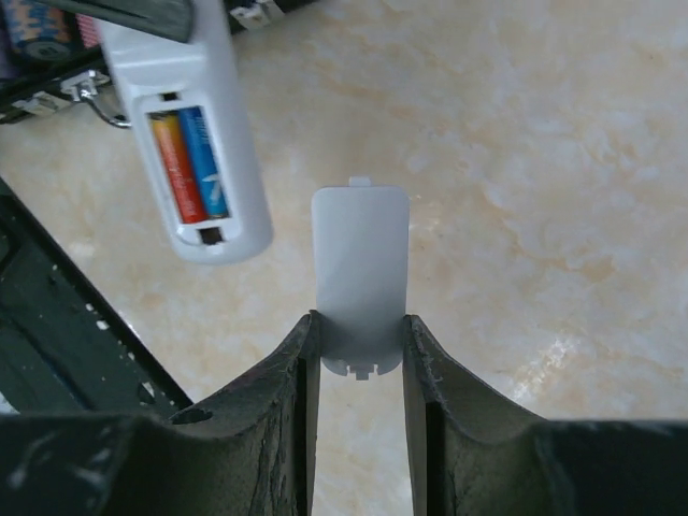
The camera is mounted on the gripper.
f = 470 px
(1) Is the spot at pixel (302, 462) nearer to the camera than the spot at pixel (569, 349), or the other way round?
Solution: spot at pixel (302, 462)
(2) Is the spot at pixel (326, 481) nearer to the camera than the spot at pixel (679, 359), or the other way round?
Solution: spot at pixel (679, 359)
(3) Is the spot at pixel (44, 181) nearer to the camera than the spot at pixel (490, 116), or the other way round?
Solution: spot at pixel (490, 116)
